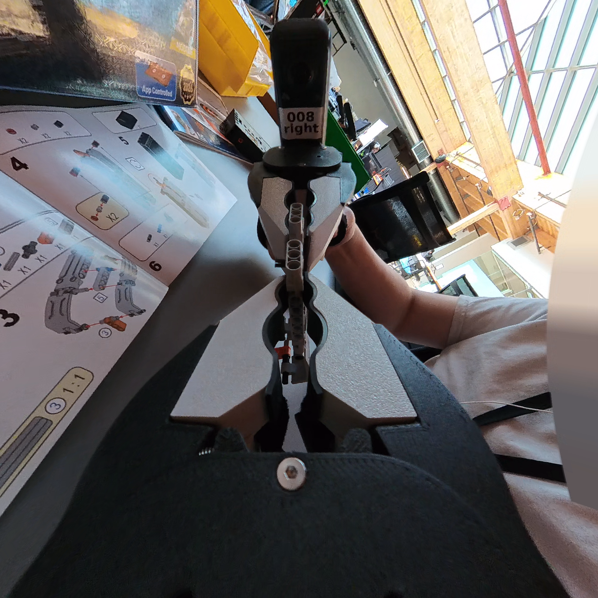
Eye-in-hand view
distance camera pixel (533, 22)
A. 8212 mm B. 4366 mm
B
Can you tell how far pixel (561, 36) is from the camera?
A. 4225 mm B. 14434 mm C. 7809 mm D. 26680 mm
A
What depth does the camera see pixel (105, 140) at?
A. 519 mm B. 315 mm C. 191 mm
C
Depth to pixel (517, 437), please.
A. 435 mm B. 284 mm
B
